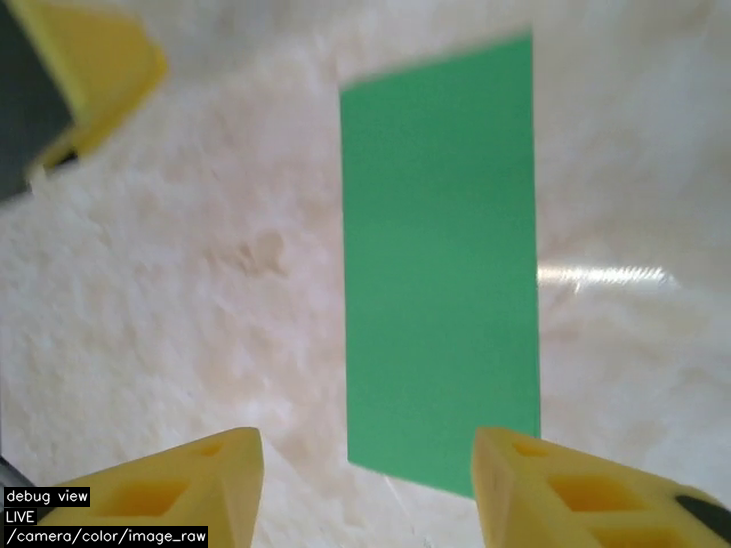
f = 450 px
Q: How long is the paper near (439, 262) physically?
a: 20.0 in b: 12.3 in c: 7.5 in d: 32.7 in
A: c
